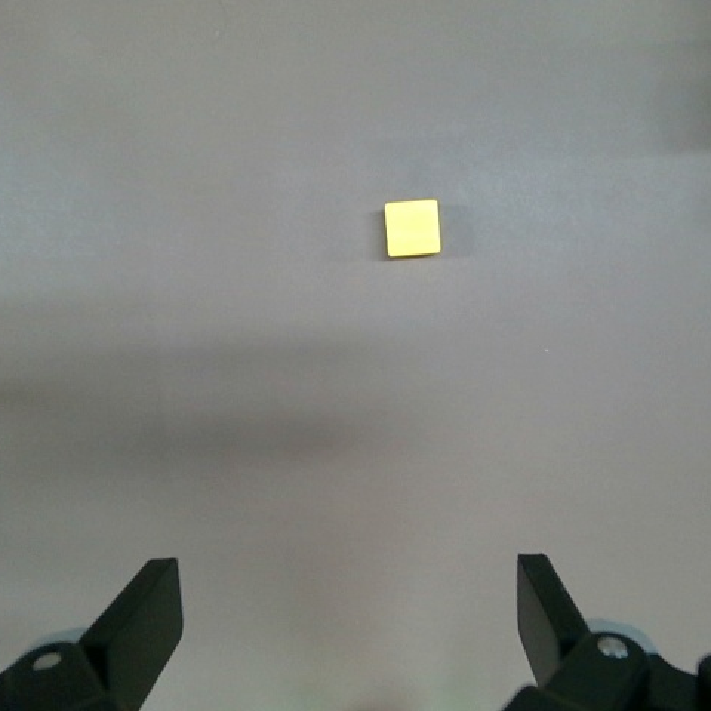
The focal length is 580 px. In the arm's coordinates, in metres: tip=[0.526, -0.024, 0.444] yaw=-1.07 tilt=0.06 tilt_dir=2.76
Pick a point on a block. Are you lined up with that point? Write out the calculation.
Block: at (411, 228)
Going straight down, the gripper lands at: (393, 348)
Gap right in the picture ≈ 0.019 m
Gap up in the picture ≈ 0.121 m
Picture right, in the arm's axes = (cos(yaw), sin(yaw)) = (cos(-1.07), sin(-1.07)) = (0.480, -0.877)
Picture up, in the arm's axes = (-sin(yaw), cos(yaw)) = (0.877, 0.480)
Move = gap right * picture right + gap up * picture up = 0.019 * (0.480, -0.877) + 0.121 * (0.877, 0.480) = (0.115, 0.041) m
Target = tip + move = (0.526, -0.024) + (0.115, 0.041) = (0.641, 0.017) m
Length of the move = sqrt(0.115^2 + 0.041^2) = 0.122 m
Lined up (within 0.02 m)? 0.122 >= 0.02, so no
